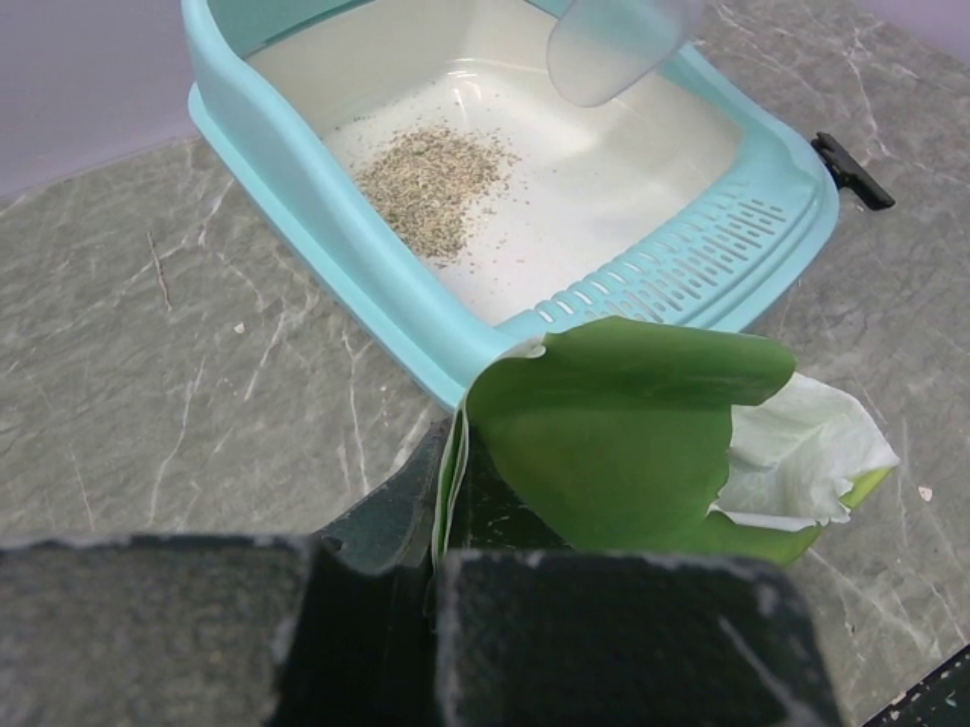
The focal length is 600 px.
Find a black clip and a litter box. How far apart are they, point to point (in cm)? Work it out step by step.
Black clip: pixel (846, 170), depth ≈ 52.9 cm
Litter box: pixel (705, 226), depth ≈ 37.4 cm
Difference in the image plane ≈ 20.7 cm
Depth difference = 52.9 − 37.4 = 15.5 cm
Distance = √(difference in the image plane² + depth difference²) = √(20.7² + 15.5²) = 25.9 cm
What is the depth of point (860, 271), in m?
0.479
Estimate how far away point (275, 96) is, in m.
0.367
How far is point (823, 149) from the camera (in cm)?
55.4
